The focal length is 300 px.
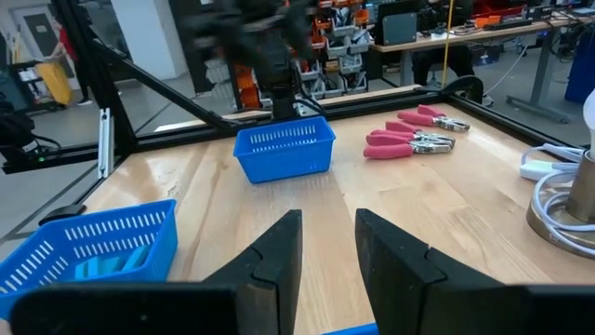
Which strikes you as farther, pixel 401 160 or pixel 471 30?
pixel 471 30

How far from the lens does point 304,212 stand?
1.269ft

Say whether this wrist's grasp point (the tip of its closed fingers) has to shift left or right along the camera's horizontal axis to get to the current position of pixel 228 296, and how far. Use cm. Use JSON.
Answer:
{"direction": "left", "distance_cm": 1.9}

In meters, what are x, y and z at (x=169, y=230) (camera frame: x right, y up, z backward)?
(-0.140, -0.066, -0.324)

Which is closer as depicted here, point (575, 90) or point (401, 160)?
point (401, 160)

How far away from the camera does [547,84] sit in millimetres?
2476

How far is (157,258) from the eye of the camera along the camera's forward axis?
0.286m

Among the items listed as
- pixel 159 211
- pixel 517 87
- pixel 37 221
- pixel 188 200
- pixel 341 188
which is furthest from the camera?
pixel 517 87

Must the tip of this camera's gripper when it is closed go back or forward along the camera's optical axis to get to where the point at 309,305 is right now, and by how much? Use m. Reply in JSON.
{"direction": "forward", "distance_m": 0.154}

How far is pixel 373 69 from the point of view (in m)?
2.262

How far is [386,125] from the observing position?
57.7 centimetres

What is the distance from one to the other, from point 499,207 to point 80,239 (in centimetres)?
48.3

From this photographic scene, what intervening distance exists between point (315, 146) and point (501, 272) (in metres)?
0.260

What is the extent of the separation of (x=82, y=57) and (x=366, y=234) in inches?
27.04

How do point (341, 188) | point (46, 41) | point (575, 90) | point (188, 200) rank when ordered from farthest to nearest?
point (46, 41)
point (575, 90)
point (188, 200)
point (341, 188)

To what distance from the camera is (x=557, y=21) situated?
7.017ft

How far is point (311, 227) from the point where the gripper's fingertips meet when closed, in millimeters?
254

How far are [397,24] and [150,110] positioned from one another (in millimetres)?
2784

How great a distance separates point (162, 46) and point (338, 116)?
462.2 centimetres

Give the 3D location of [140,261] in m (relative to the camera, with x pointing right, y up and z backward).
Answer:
(-0.177, -0.104, -0.336)

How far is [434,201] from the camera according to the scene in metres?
0.367

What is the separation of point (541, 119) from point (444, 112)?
2.426 m

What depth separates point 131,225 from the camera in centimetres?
34.8

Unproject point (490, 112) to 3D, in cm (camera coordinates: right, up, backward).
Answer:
(35.4, 10.5, -55.4)

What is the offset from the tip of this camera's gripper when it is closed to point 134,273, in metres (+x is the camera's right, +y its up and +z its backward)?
(-0.149, -0.069, -0.143)

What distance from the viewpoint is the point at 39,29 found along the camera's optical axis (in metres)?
4.139

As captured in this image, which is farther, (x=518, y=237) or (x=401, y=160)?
(x=401, y=160)
